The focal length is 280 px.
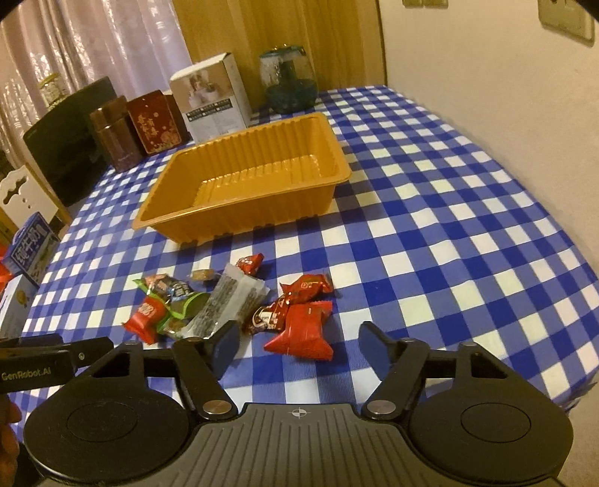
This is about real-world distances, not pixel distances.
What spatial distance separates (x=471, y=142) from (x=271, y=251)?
0.39m

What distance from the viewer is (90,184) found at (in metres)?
0.80

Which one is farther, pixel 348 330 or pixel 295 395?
pixel 348 330

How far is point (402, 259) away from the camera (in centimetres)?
27.2

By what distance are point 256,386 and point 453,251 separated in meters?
0.23

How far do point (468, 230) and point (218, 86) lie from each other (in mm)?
539

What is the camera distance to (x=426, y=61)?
17.11 inches

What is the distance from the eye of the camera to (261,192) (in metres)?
0.29

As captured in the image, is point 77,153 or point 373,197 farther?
point 77,153

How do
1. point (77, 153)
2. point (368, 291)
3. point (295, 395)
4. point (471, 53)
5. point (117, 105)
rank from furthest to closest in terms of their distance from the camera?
1. point (77, 153)
2. point (117, 105)
3. point (471, 53)
4. point (368, 291)
5. point (295, 395)

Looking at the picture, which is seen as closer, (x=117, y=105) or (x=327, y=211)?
(x=327, y=211)

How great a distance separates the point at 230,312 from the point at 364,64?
0.73 meters

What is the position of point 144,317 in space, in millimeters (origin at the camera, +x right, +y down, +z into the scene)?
(-159, 60, 253)

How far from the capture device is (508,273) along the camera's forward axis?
0.748 feet

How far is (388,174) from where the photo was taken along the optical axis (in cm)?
37.1

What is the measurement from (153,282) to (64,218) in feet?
5.09

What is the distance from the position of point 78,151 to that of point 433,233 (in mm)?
1058

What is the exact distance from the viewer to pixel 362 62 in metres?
0.61

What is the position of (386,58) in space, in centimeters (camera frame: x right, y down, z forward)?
(24.0, -55.1, 59.7)

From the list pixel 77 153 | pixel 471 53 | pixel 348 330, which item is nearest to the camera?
pixel 348 330

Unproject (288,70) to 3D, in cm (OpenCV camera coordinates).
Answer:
(-2.3, -41.3, 51.7)

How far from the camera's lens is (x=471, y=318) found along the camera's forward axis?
0.21 meters

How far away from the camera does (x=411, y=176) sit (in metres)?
0.36
